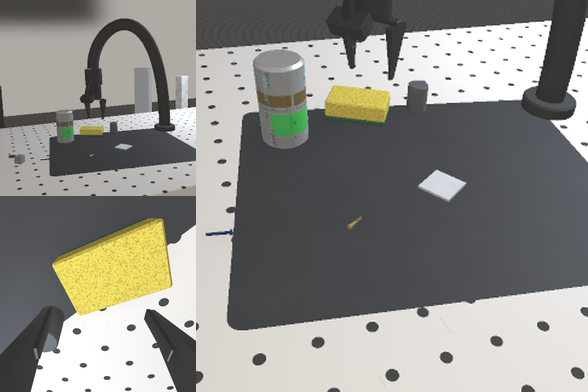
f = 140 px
The distance between the camera and the sponge at <116, 267> comes out to 12.6 cm.
The distance between the camera and the spot at pixel <191, 258> comes out to 15.8 cm.
The distance between the camera and the spot at pixel <34, 307> comes out to 17.8 cm.
The distance between the camera and the spot at pixel <192, 327> comes out to 20.5 cm.
The distance between the camera and the spot at pixel <58, 307> comes out to 17.9 cm.
The distance between the camera and the spot at pixel <20, 291> comes out to 16.6 cm.
In camera coordinates, the spot at pixel <127, 304> has a depth of 18.2 cm.
The segment joining the sponge at <116, 267> and the spot at pixel <58, 307> has a length of 9.3 cm.
